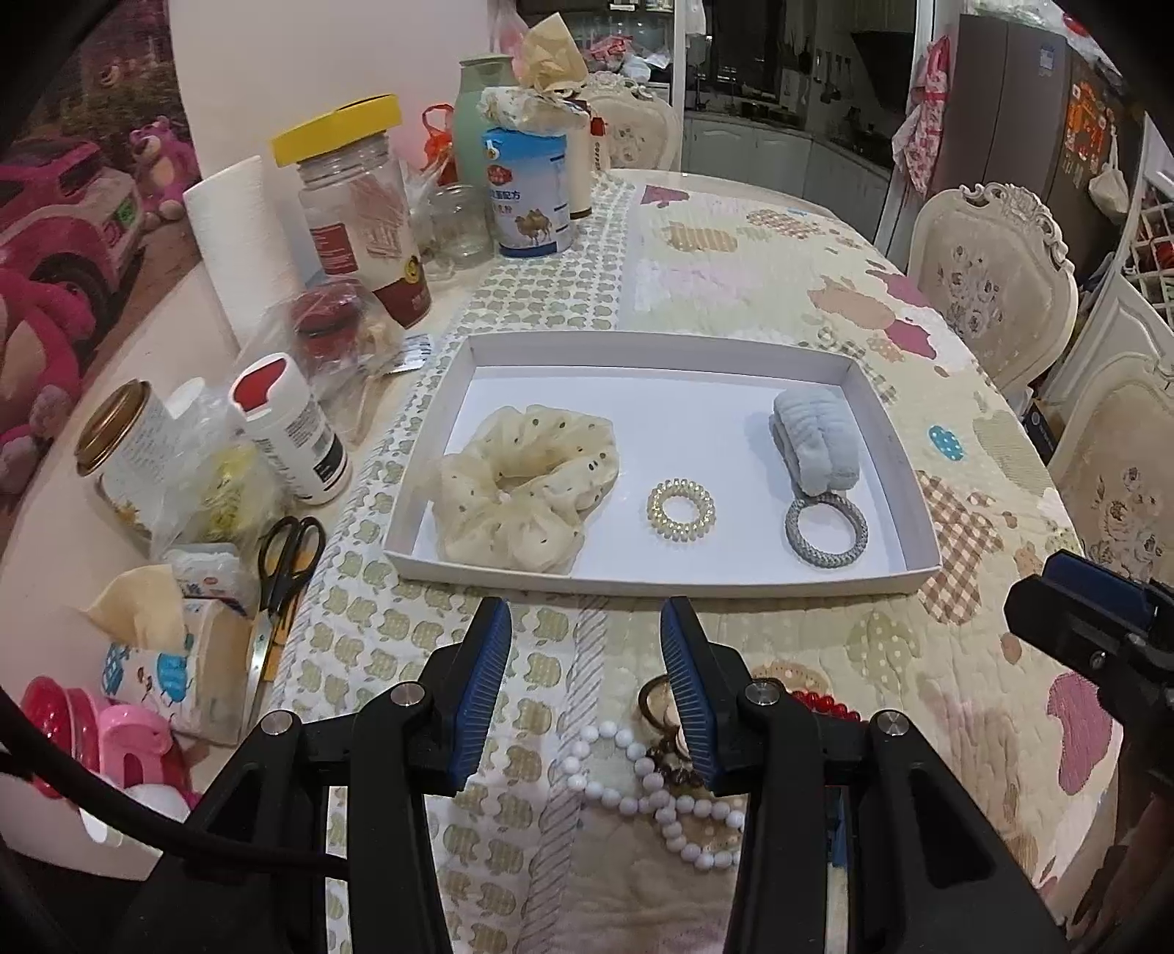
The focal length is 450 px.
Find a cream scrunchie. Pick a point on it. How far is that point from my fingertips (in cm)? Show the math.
Where the fingertips would meet: pixel (586, 611), depth ≈ 13.1 cm
Cream scrunchie: pixel (511, 501), depth ≈ 25.1 cm
Forward = object depth − fingertip depth = 25.1 − 13.1 = 12.0 cm
Right of the fingertips ≈ -4.2 cm
Down from the fingertips ≈ -3.0 cm
Total distance = √(forward² + right² + down²) = √(12.0² + (-4.2)² + (-3.0)²) = 13.1 cm
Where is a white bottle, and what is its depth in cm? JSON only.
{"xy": [283, 419], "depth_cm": 23.4}
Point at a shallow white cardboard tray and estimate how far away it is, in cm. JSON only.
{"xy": [687, 402], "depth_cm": 33.8}
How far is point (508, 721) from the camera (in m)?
0.210
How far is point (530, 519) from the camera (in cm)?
24.5
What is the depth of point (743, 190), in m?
0.730
